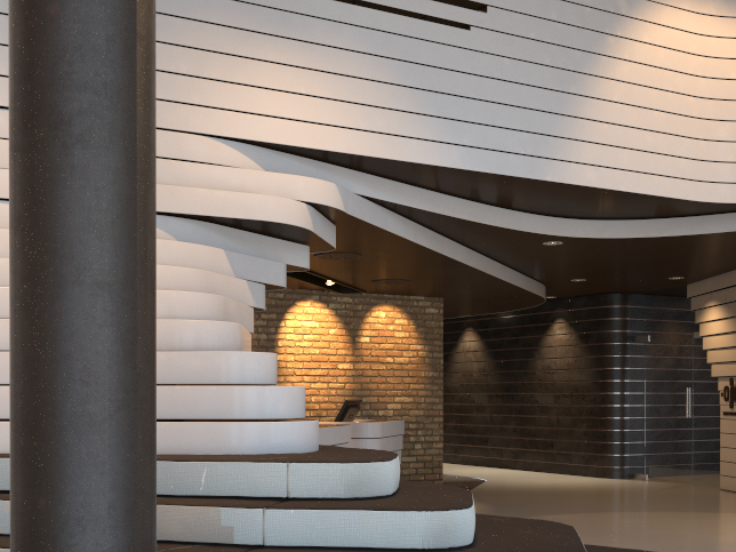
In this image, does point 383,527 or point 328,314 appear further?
point 328,314

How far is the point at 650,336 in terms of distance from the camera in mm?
14720

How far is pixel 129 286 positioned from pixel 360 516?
1978 mm

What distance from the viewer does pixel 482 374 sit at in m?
17.2

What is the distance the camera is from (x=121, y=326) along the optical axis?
8.13ft

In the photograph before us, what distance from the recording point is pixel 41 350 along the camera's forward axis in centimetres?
243

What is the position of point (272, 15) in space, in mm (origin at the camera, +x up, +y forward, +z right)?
(1713, 6943, -642)

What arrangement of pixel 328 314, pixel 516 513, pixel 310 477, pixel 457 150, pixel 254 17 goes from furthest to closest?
pixel 328 314
pixel 516 513
pixel 457 150
pixel 254 17
pixel 310 477

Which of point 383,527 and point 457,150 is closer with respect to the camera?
point 383,527

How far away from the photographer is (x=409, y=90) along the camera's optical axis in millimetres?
7494

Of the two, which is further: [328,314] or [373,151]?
[328,314]

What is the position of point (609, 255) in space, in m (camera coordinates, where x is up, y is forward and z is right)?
(0.20, 11.09, 2.58)

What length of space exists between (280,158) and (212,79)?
2.33ft

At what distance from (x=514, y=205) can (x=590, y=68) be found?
1.32 metres

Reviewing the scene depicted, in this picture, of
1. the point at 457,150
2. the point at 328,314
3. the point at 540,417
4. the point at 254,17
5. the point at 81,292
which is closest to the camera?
the point at 81,292

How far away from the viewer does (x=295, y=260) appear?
24.6ft

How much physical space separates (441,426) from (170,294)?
8.43m

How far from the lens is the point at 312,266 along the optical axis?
10422 mm

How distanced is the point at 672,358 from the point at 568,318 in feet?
5.91

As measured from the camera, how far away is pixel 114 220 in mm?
2499

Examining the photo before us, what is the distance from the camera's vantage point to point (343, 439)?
31.8ft

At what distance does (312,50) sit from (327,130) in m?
0.54

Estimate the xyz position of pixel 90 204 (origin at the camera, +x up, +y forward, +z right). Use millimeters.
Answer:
(176, 2472, -679)
